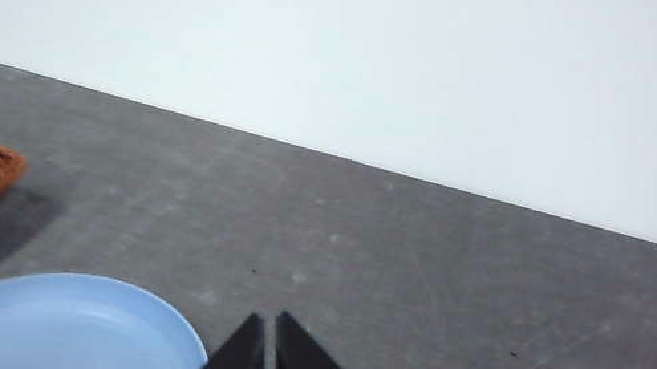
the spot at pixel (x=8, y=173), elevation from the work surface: 6cm.
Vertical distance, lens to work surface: 32cm.
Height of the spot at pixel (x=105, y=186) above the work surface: 0cm.
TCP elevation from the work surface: 24cm.
